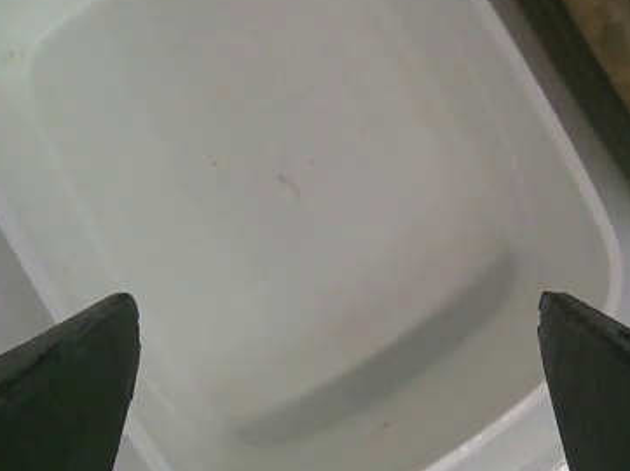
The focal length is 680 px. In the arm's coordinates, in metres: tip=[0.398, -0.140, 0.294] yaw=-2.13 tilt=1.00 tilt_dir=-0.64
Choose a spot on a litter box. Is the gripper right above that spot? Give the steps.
Litter box: pixel (234, 95)
Spot straight below the gripper: (283, 311)
Error right in the image ≈ -0.032 m
Error up in the image ≈ 0.134 m
Image right, in the arm's axes = (cos(yaw), sin(yaw)) = (cos(-2.13), sin(-2.13)) = (-0.531, -0.848)
Image up, in the arm's axes = (-sin(yaw), cos(yaw)) = (0.848, -0.531)
Move = error right · image right + error up · image up = -0.032 · (-0.531, -0.848) + 0.134 · (0.848, -0.531) = (0.131, -0.044) m
Goal = tip + move = (0.398, -0.140) + (0.131, -0.044) = (0.529, -0.184) m
Length of the move = √(0.131² + (-0.044)²) = 0.138 m
Lined up (within 0.02 m)? 0.138 ≥ 0.02, so no
